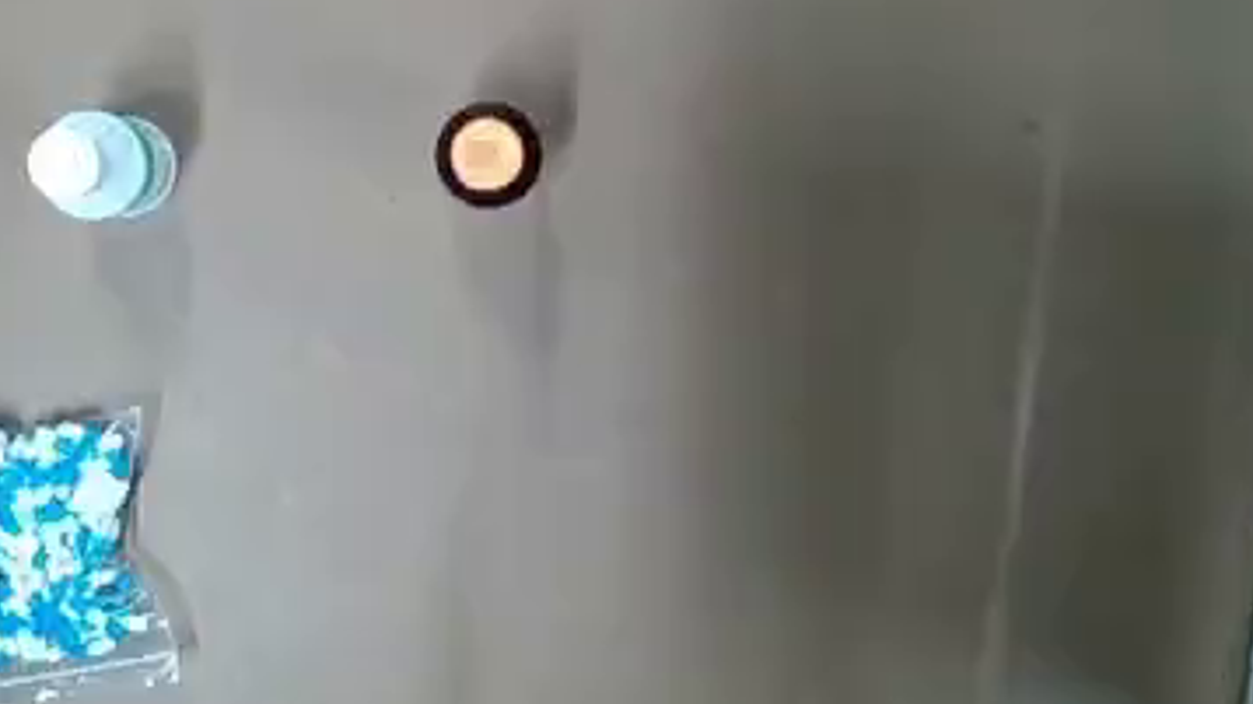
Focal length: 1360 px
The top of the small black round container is 0.098m above the table.
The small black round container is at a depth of 0.542m.
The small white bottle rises 0.101m from the table.
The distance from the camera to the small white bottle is 0.546m.
